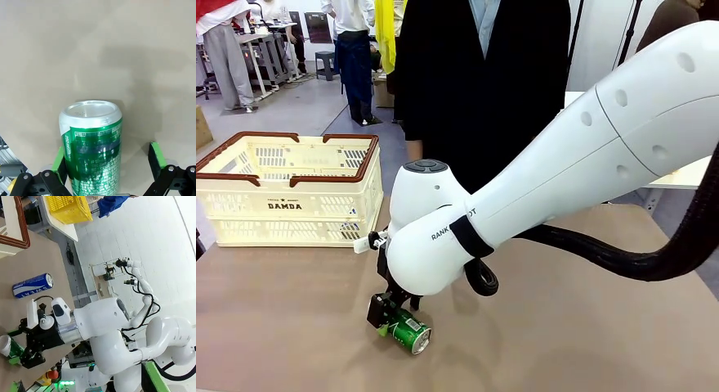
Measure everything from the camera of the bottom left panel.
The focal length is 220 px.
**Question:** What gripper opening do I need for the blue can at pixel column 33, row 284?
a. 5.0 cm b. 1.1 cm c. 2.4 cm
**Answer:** a. 5.0 cm

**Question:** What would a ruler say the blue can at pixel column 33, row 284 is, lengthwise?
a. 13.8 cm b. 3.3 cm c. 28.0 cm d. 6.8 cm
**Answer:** a. 13.8 cm

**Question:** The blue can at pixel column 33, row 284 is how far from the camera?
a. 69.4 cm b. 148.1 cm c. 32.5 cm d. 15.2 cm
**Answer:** a. 69.4 cm

